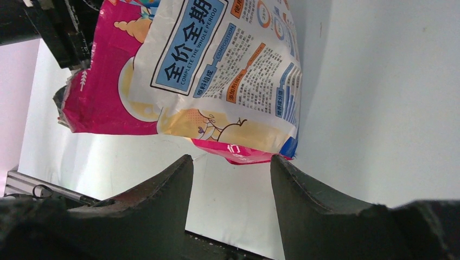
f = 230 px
The bag at 192,77 is positioned to the gripper's left.
Only counting the approach direction, the bag at 192,77 is forward of the fingertip plane by 74 millimetres.
